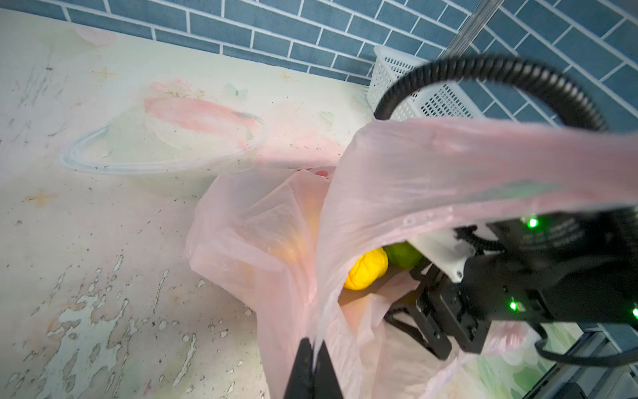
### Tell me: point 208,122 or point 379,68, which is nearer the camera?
The nearer one is point 208,122.

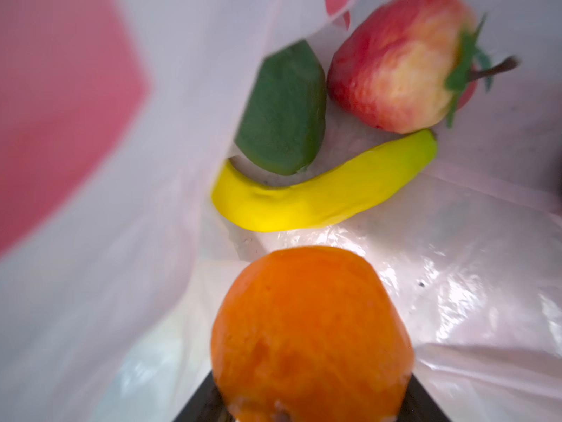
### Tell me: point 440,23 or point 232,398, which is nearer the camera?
The nearer one is point 232,398.

